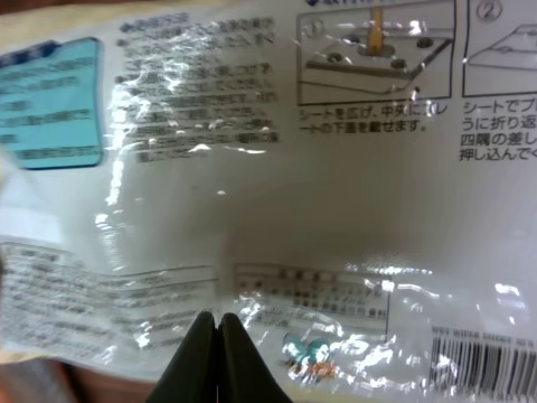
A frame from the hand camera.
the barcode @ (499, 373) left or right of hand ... right
